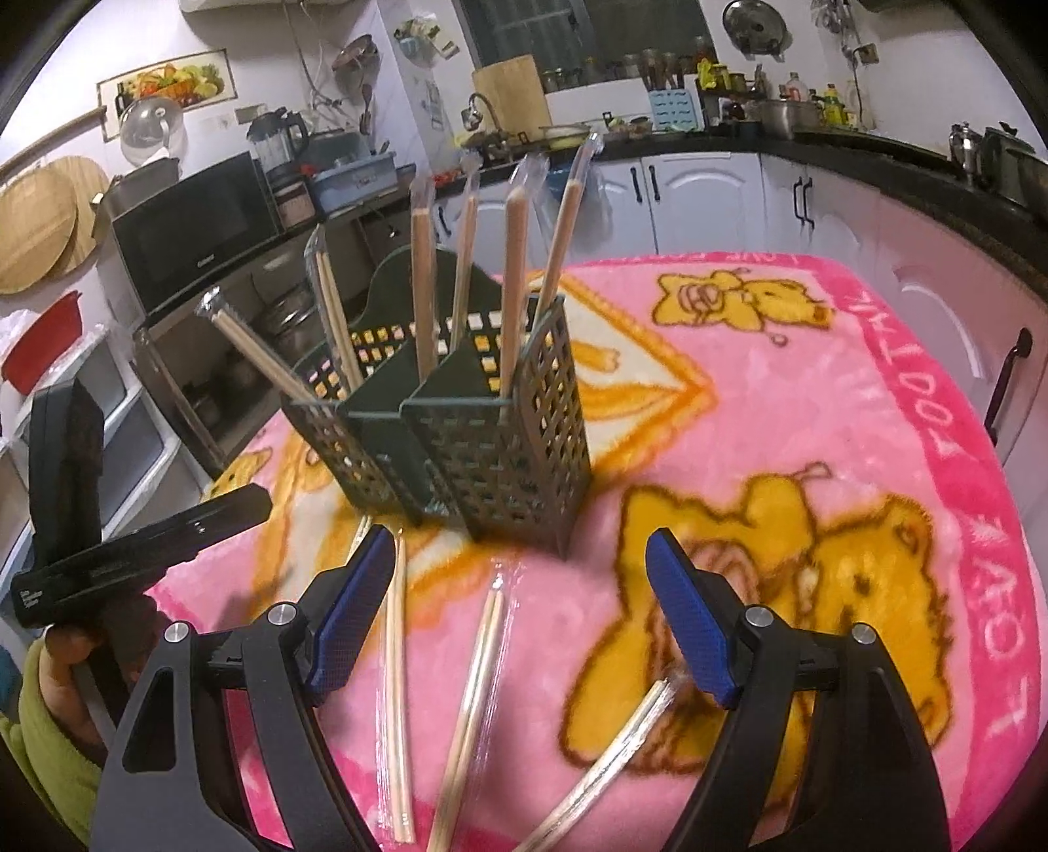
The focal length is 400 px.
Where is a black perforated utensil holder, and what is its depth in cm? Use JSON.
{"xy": [515, 459], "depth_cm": 18.4}
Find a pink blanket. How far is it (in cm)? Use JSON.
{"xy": [762, 406], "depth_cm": 26.1}
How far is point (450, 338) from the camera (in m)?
0.241
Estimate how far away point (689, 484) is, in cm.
23.1
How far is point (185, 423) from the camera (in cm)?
72.5
